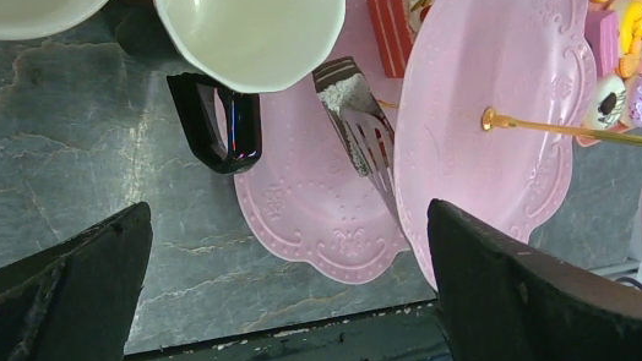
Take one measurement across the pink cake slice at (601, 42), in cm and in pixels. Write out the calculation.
Physical size ≈ 7.1 cm
Edges: (601, 11), (601, 77)
Size in pixels = 77 − 11 = 66 px
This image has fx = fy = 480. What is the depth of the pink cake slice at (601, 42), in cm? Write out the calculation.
Depth = focal length × physical size / size in pixels = 480 × 7.1 / 66 = 51.6 cm
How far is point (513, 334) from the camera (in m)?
0.090
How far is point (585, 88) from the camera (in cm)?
32.1
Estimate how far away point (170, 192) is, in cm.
28.8
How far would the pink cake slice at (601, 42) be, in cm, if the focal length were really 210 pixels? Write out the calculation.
Depth = focal length × physical size / size in pixels = 210 × 7.1 / 66 = 22.6 cm
